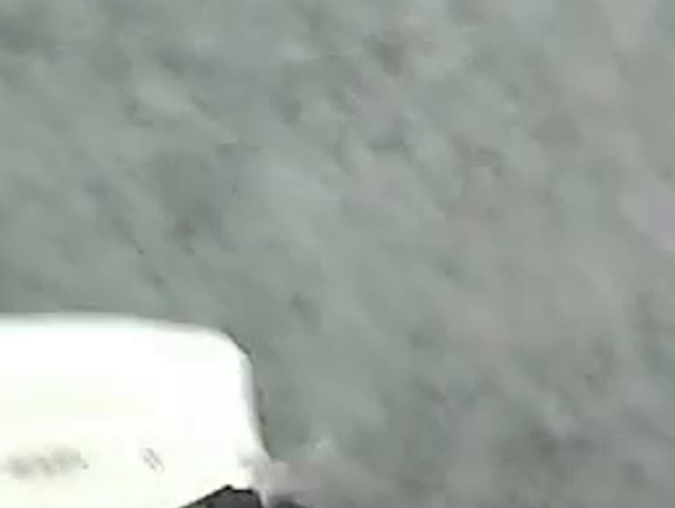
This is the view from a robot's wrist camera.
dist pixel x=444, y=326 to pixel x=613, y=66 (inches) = 2.3
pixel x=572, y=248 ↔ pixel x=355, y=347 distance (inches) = 1.7
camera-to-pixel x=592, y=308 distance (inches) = 8.1
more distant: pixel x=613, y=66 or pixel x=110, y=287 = pixel x=613, y=66
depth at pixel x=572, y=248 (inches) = 8.1
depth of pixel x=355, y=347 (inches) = 7.5
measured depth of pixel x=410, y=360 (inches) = 7.6
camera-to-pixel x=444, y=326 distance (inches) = 7.7
